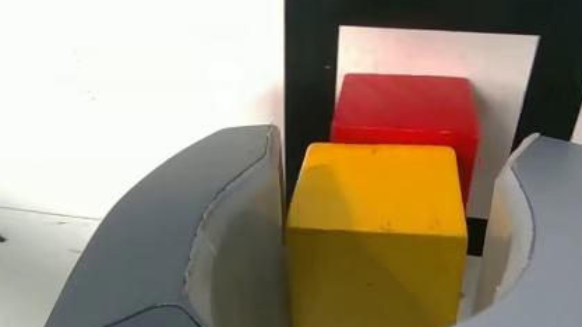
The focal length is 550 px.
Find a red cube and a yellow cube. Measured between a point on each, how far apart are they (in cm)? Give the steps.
Red cube: pixel (381, 109), depth: about 15.7 cm
Yellow cube: pixel (376, 222), depth: about 11.8 cm
Difference across the image: about 3.1 cm
Depth difference = 15.7 - 11.8 = 3.9 cm
Distance = sqrt(difference across the image^2 + depth difference^2) = sqrt(3.1^2 + 3.9^2) = 5.0 cm
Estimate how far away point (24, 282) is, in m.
0.27
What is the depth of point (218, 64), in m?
0.19
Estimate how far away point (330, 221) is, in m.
0.12
